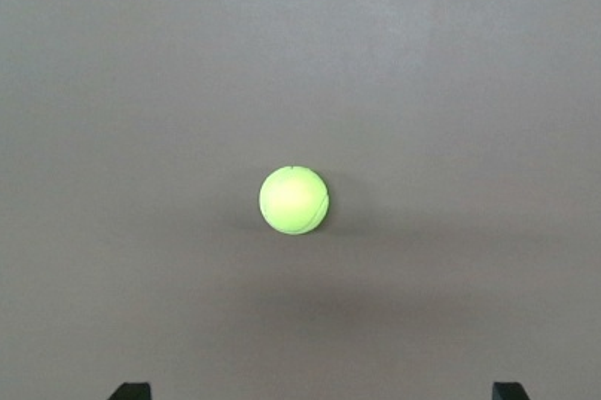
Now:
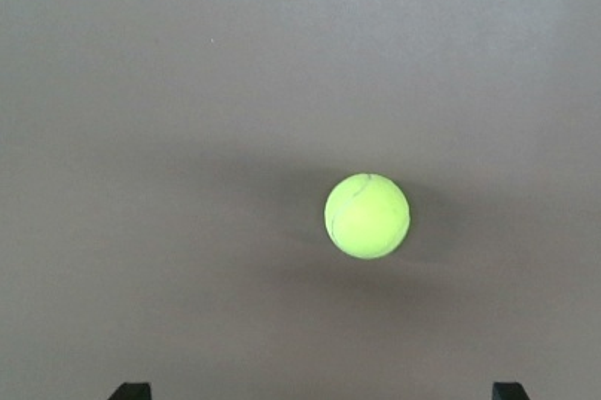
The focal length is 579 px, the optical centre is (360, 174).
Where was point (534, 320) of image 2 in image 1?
[445, 275]
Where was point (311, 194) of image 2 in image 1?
[250, 189]
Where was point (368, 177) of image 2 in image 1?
[291, 168]
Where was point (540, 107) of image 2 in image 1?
[425, 99]
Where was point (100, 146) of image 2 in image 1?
[75, 168]
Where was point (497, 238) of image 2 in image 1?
[405, 210]
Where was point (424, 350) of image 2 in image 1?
[358, 310]
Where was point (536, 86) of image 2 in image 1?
[419, 83]
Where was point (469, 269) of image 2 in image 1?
[386, 238]
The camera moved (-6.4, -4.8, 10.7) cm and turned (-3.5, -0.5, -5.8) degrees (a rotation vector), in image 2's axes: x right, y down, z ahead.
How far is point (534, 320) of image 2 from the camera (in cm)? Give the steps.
In image 1: (445, 275)
Lens distortion: small
With the camera's turn undone = (445, 275) rotated by (3.5, 0.5, 5.8) degrees = (441, 247)
Shift in x = 441 - 534 = -93 px
Pixels from centre = 441 - 360 = 81 px
Depth = (focal length × move right - pixels from centre × move ahead) / shift = (579 × (-6.4) - 81 × 10.7) / (-93) = (-3705.6 - 866.7) / (-93) = -4572.3 / (-93) = 49.2 cm
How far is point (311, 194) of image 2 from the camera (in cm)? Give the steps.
In image 1: (250, 189)
Lens distortion: small
With the camera's turn undone = (250, 189) rotated by (3.5, 0.5, 5.8) degrees = (256, 143)
Shift in x = 256 - 311 = -55 px
Pixels from centre = 256 - 360 = -104 px
Depth = (focal length × move right - pixels from centre × move ahead) / shift = (579 × (-6.4) - (-104) × 10.7) / (-55) = (-3705.6 - (-1112.8)) / (-55) = -2592.8 / (-55) = 47.1 cm
